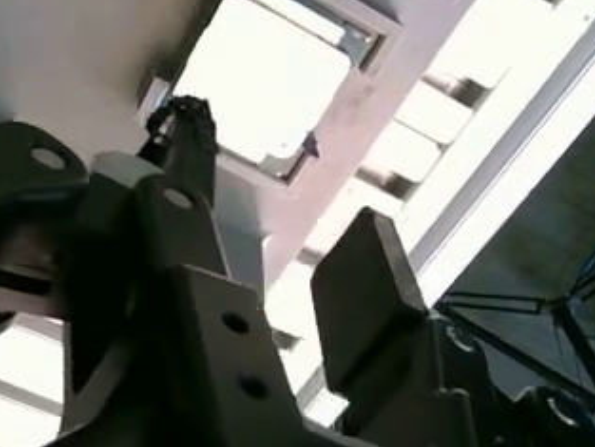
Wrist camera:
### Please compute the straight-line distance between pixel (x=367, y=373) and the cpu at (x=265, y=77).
approx 0.117 meters

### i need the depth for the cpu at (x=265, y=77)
Looks like 0.224 meters.

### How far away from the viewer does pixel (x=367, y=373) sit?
0.131 meters or so.

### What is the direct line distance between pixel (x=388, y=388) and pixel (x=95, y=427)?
It's about 0.058 meters.

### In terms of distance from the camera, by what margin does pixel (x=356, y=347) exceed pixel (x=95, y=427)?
Estimated 0.058 meters.

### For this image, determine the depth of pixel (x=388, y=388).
Approximately 0.124 meters.

